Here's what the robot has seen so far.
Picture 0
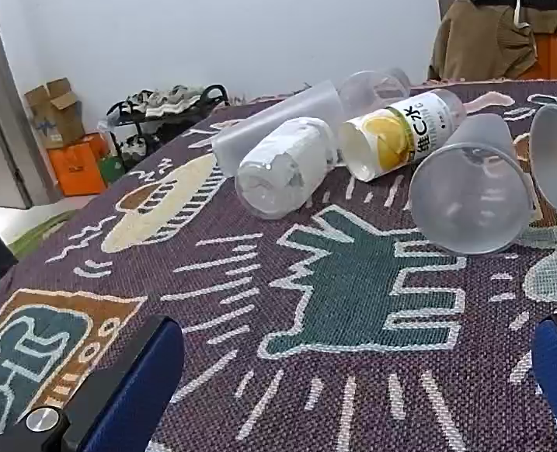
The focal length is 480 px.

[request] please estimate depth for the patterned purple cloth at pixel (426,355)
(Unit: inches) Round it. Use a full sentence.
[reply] The patterned purple cloth at pixel (426,355) sits 10 in from the camera.
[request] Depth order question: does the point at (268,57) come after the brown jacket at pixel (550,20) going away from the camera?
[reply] Yes
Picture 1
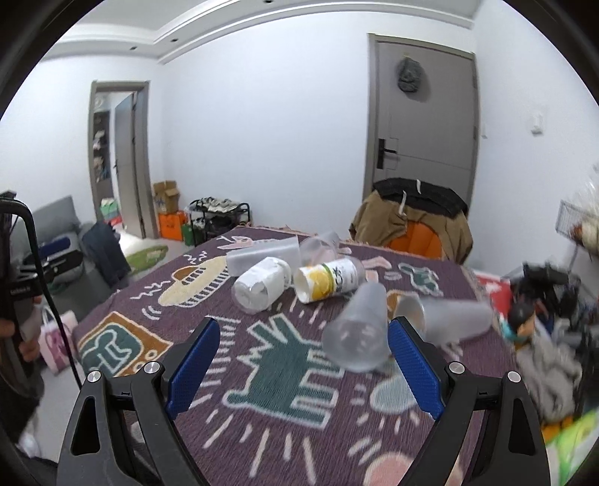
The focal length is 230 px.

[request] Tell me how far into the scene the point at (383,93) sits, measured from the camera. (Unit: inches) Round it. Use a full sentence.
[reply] The distance between the lens and the point at (383,93) is 52 in.
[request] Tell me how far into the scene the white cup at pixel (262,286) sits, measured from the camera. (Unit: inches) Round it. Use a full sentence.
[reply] As far as I can tell, the white cup at pixel (262,286) is 14 in from the camera.
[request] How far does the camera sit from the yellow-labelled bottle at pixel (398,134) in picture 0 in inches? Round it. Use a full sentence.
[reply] Measured from the camera, the yellow-labelled bottle at pixel (398,134) in picture 0 is 17 in away.
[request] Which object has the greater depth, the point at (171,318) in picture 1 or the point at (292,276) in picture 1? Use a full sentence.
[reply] Of the point at (171,318) in picture 1 and the point at (292,276) in picture 1, the more remote from the camera is the point at (292,276) in picture 1.
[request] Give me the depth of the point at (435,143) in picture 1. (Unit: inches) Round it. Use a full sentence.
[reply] The point at (435,143) in picture 1 appears at a camera distance of 54 in.
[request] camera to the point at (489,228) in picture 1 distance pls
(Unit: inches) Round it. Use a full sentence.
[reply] The point at (489,228) in picture 1 sits 43 in from the camera.
